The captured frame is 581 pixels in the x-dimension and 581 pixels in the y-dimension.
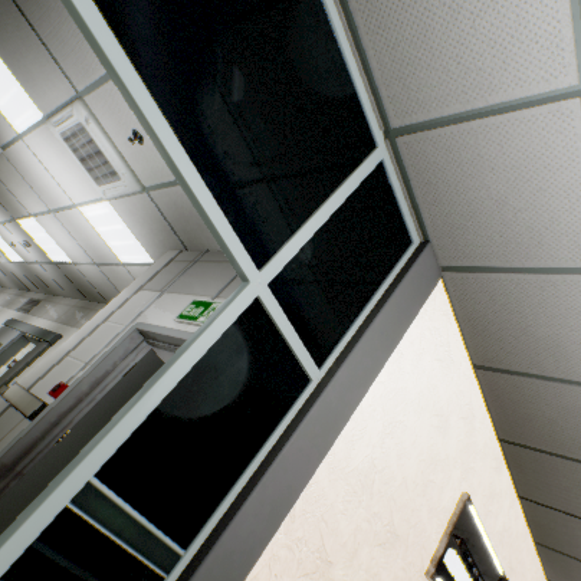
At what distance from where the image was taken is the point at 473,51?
2.20 metres

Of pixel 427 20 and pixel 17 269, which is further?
pixel 17 269

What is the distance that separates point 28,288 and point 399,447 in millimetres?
12082

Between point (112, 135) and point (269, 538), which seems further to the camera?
point (112, 135)

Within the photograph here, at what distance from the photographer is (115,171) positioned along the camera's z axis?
489 centimetres

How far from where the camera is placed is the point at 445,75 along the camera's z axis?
2.35 metres

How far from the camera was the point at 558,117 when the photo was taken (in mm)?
2166

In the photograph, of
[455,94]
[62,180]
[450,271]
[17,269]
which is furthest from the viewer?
[17,269]

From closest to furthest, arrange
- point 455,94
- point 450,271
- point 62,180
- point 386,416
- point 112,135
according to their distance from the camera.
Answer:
point 455,94 < point 386,416 < point 450,271 < point 112,135 < point 62,180

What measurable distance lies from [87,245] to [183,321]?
4090 mm

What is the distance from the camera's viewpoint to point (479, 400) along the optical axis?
153 inches

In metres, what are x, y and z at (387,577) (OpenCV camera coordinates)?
(0.66, 1.97, 3.01)

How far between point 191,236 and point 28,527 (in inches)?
147

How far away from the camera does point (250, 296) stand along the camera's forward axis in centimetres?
214

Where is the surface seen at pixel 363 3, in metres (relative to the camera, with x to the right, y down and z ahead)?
(0.36, -1.39, 2.36)

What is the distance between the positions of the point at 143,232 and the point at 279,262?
3844mm

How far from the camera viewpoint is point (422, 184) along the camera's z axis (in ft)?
9.32

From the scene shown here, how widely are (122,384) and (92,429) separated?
0.45 m

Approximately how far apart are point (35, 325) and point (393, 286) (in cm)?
901

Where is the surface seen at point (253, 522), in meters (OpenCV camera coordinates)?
(-0.17, 1.11, 2.11)

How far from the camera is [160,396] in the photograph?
72.2 inches

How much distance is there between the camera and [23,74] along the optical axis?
477 cm
